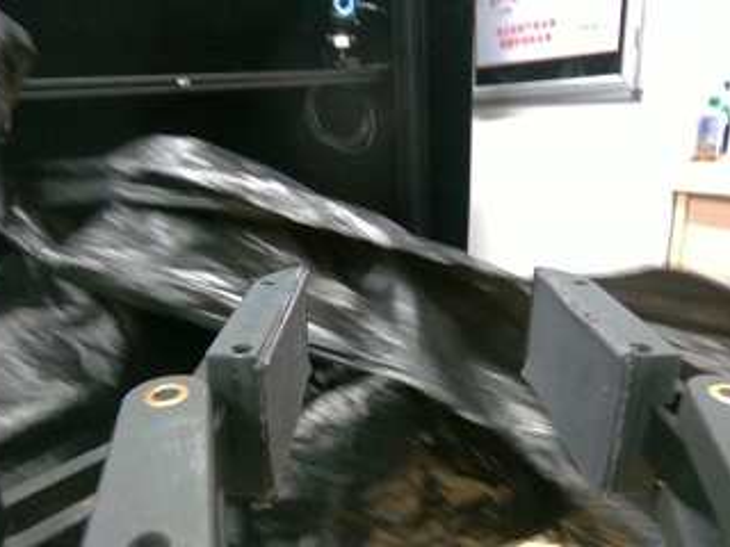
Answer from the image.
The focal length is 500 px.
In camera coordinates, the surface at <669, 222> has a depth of 53 inches.
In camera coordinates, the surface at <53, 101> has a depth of 44 inches.
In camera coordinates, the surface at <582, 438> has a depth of 3 inches.
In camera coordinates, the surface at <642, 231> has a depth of 56 inches.
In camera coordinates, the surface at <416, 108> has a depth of 61 inches.
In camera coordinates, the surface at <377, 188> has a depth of 67 inches.
